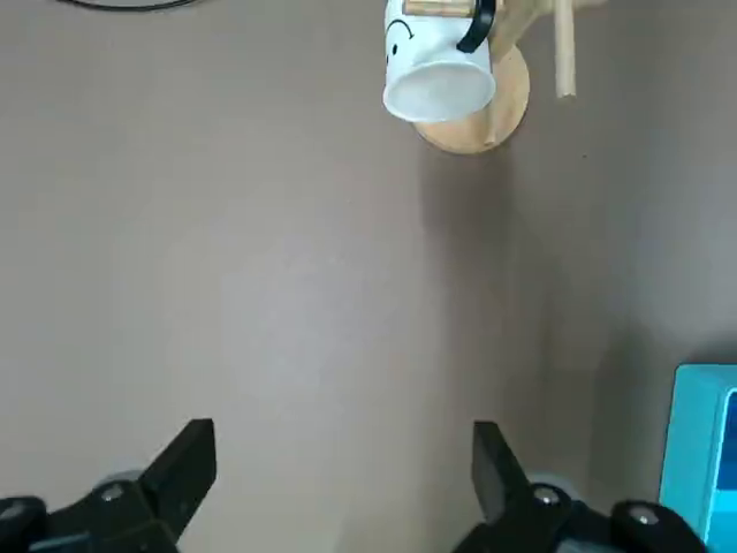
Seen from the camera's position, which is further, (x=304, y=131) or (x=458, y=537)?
(x=458, y=537)

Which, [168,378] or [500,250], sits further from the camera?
[168,378]

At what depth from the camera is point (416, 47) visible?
0.342 metres

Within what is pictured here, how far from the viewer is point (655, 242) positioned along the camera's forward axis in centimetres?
57.5

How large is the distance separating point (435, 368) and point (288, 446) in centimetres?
23.7

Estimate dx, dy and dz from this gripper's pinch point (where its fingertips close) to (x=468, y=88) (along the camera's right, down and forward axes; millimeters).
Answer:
(91, -215, 219)

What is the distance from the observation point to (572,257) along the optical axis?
58.1 cm

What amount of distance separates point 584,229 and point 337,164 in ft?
1.077

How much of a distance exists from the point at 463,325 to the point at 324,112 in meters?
0.329

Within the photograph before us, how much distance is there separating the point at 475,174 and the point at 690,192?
276mm

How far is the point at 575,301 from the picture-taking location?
0.590 m

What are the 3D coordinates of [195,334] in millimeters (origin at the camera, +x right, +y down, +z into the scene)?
(-239, 71, 609)

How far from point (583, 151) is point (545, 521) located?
1.863 ft

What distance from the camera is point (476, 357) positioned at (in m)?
0.606

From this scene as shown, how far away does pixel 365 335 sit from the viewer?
604 mm

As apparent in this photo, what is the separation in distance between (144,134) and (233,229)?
0.164 m

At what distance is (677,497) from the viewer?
58.5 centimetres

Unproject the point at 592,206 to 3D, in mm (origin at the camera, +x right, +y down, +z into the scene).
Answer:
(285, -98, 570)

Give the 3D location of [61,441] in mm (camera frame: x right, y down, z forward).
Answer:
(-446, 230, 640)

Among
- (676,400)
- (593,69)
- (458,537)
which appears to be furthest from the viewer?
(458,537)

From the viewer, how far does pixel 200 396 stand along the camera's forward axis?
2.046 ft

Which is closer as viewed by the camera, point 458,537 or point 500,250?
point 500,250

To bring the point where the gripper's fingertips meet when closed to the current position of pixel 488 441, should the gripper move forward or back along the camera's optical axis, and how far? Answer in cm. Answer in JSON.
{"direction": "back", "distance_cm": 3.3}

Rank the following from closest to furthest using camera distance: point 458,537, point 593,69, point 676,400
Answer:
point 593,69 < point 676,400 < point 458,537

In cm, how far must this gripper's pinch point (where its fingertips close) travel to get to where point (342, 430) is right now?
49.8

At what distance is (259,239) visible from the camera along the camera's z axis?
586 millimetres

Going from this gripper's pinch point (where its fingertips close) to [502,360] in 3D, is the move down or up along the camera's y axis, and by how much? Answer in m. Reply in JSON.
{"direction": "down", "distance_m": 0.054}
